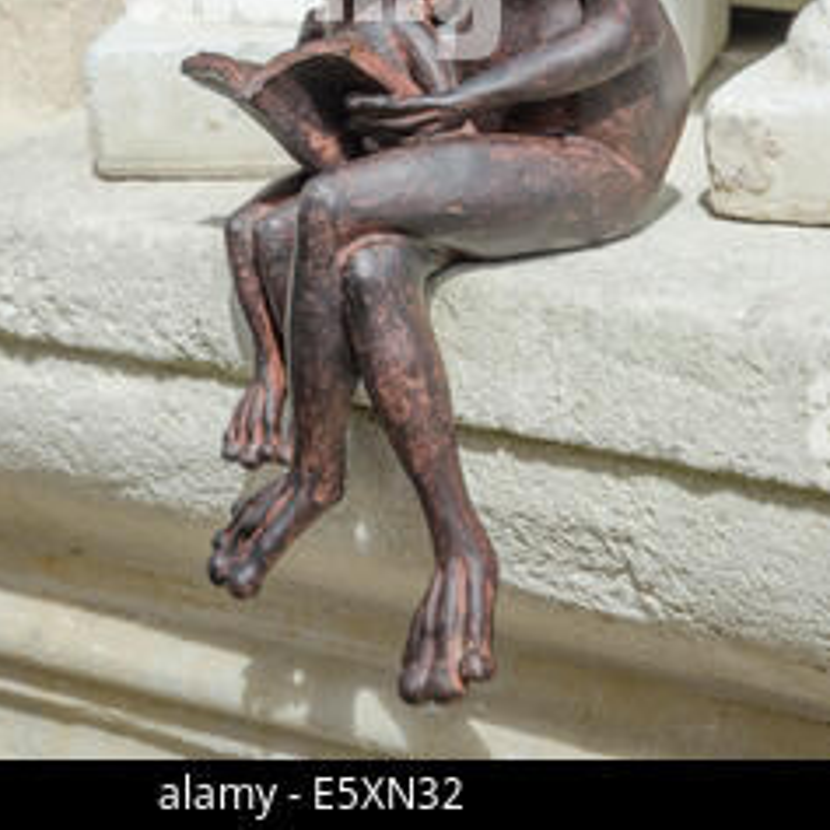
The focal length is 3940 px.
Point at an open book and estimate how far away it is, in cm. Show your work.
Location: (306, 96)
Opposite edges: (183, 71), (415, 96)
Apparent size = √((415 − 183)² + (96 − 71)²) = 233 px
Actual size ≈ 7.5 cm
Distance from the camera = focal length × actual size ÷ apparent size = 3940 × 7.5 ÷ 233 = 126.8 cm
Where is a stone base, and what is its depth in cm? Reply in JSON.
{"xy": [236, 145], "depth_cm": 141.2}
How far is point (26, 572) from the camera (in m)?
1.499
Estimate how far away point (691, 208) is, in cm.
134.5
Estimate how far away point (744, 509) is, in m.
1.250
